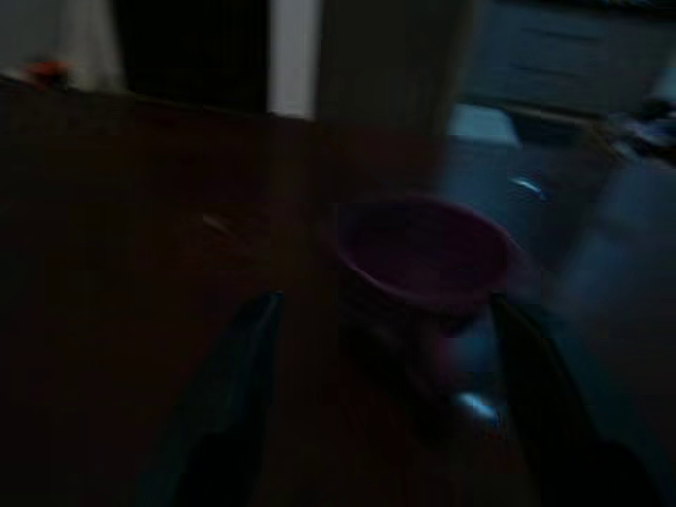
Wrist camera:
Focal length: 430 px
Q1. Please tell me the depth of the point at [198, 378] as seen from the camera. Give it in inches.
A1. approx. 2.9 in

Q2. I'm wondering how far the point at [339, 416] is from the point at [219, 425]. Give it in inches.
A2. approx. 5.2 in

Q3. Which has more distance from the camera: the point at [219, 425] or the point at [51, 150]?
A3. the point at [51, 150]

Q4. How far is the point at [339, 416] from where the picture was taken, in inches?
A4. approx. 7.4 in

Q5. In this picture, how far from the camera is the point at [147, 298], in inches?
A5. approx. 9.4 in

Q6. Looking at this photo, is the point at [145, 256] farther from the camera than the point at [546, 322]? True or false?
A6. true

